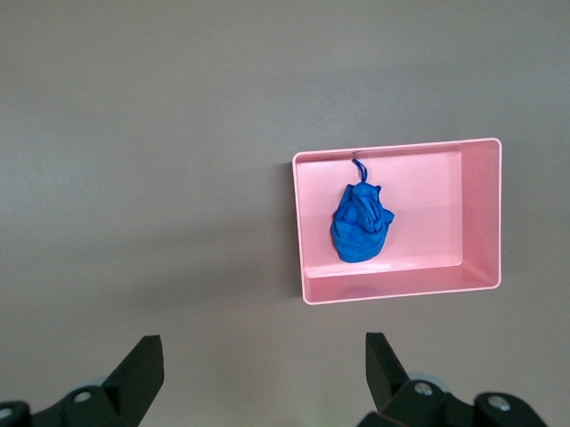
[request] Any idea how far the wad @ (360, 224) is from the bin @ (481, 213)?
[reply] 20.2 cm
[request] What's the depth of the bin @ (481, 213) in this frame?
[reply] 57.6 cm
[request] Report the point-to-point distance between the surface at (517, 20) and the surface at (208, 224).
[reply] 63.6 cm
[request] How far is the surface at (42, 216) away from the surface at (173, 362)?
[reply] 36.3 cm
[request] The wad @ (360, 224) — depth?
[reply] 59.6 cm
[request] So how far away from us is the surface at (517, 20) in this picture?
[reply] 57.8 cm
